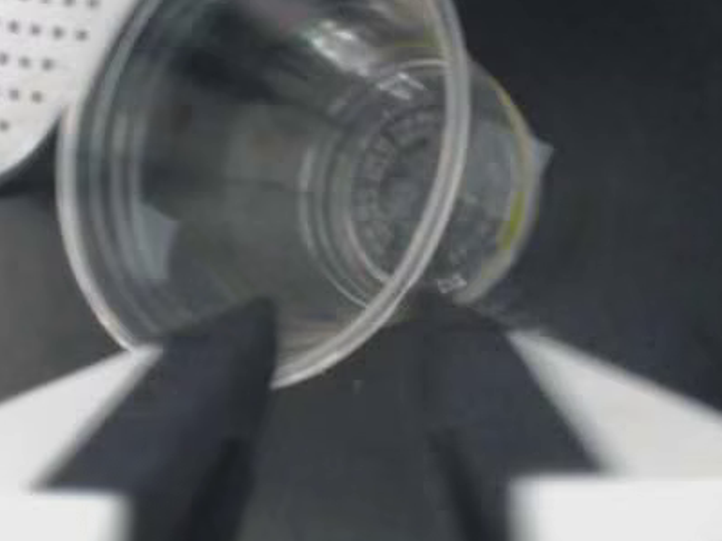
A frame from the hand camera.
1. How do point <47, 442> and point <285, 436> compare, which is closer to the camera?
point <47, 442>
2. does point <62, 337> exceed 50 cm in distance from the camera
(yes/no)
no
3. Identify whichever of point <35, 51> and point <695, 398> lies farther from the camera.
point <35, 51>
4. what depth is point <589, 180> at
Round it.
about 25 cm
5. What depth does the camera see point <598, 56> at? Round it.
about 25 cm
